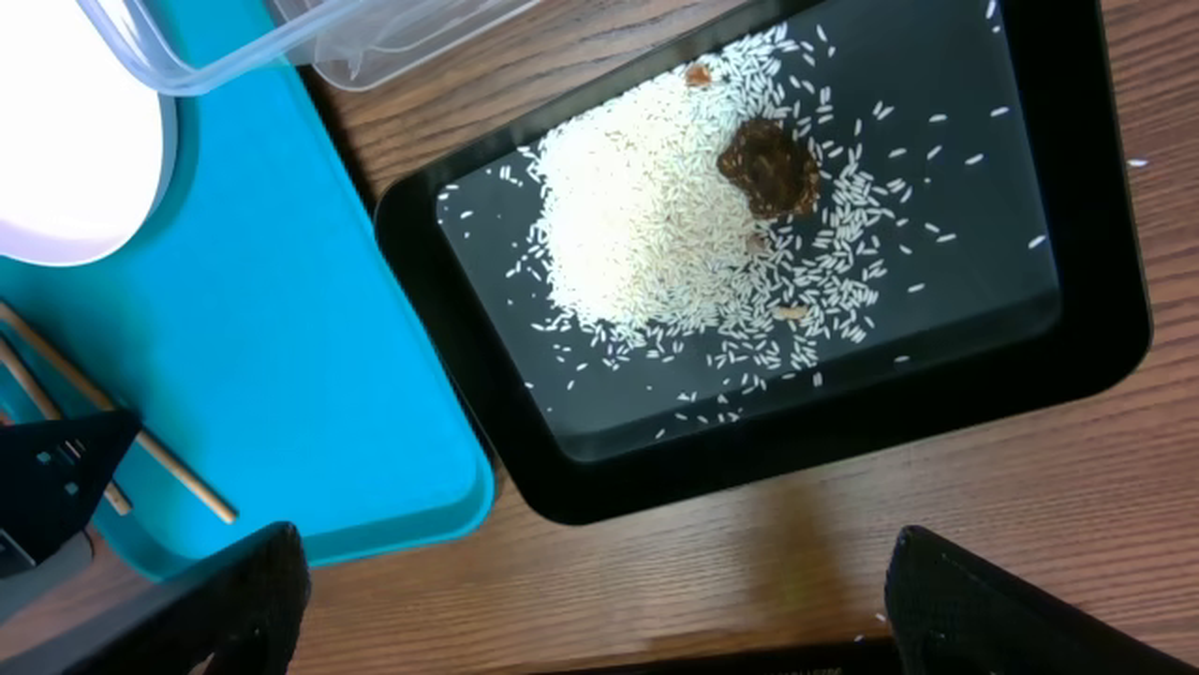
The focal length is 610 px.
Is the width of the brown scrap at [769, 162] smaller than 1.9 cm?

no

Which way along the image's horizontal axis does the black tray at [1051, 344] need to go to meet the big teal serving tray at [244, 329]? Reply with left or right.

left

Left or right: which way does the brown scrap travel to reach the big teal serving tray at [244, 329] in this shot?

left

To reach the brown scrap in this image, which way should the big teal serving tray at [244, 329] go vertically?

up

